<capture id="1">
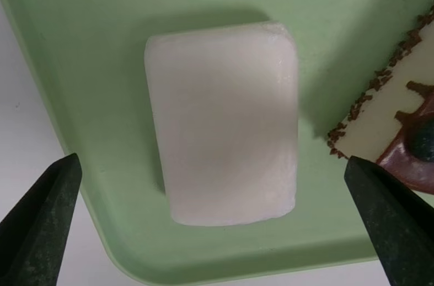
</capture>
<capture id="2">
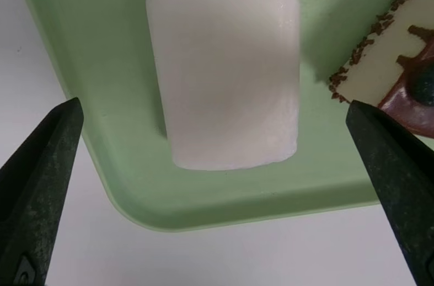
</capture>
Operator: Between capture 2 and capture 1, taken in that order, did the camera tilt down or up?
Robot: up
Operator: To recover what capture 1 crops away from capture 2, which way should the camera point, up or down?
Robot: down
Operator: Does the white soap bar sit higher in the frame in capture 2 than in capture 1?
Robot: yes
